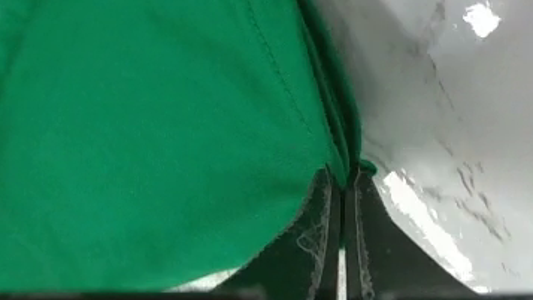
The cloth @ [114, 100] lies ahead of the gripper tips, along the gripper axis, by 5.4 cm.
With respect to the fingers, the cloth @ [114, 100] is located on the left.
